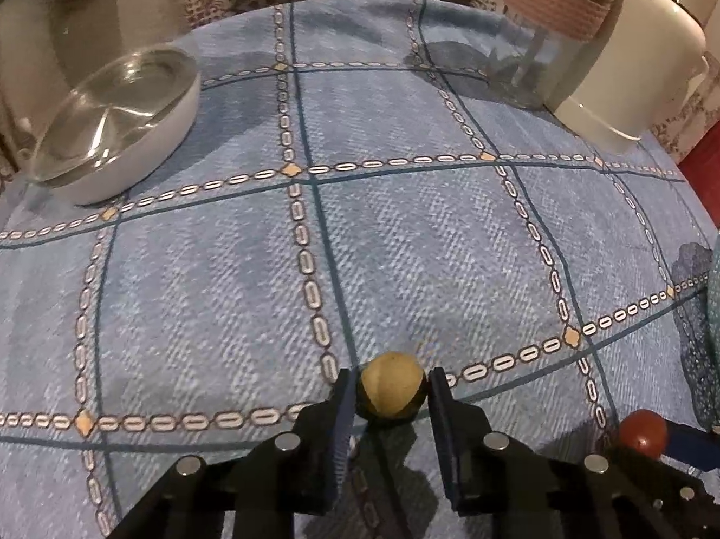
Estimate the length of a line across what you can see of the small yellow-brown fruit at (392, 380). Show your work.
True span ~ 2.6 cm
Edges: (389, 419), (395, 351)
Apparent span = sqrt((395 - 389)**2 + (419 - 351)**2) = 68 px
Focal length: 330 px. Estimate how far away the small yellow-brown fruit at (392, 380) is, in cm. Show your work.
Depth = focal length * true span / apparent span = 330 * 2.6 / 68 = 12.6 cm
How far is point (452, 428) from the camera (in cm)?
8.5
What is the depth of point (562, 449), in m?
0.137
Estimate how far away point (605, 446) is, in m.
0.140
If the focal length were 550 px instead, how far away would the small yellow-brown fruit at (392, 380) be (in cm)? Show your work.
Depth = focal length * true span / apparent span = 550 * 2.6 / 68 = 21.0 cm
